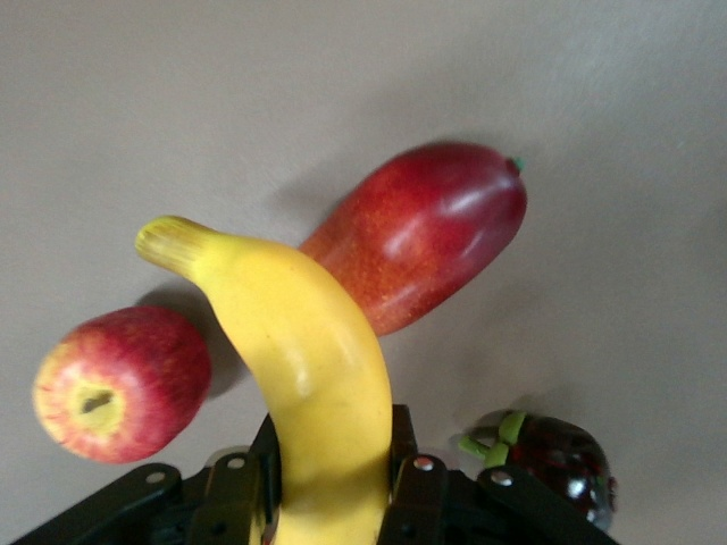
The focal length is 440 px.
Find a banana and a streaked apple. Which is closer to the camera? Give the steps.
Banana: pixel (307, 341), depth ≈ 12.5 cm
Streaked apple: pixel (122, 383), depth ≈ 19.1 cm
Comparison: 12.5 < 19.1
Answer: banana
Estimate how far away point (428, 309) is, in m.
0.20
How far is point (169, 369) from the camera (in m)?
0.20
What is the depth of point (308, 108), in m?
0.22
